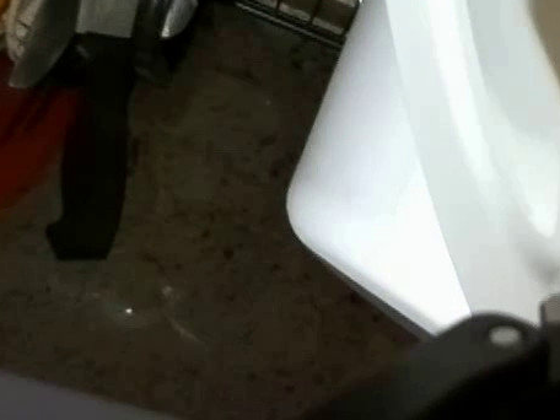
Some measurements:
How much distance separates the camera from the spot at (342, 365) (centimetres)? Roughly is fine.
58cm
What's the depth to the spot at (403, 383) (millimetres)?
110mm
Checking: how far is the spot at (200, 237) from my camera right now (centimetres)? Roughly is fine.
58cm
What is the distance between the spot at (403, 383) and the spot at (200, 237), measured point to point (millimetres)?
474mm
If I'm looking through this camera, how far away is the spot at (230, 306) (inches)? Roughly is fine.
23in
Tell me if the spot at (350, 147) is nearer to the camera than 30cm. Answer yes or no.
no
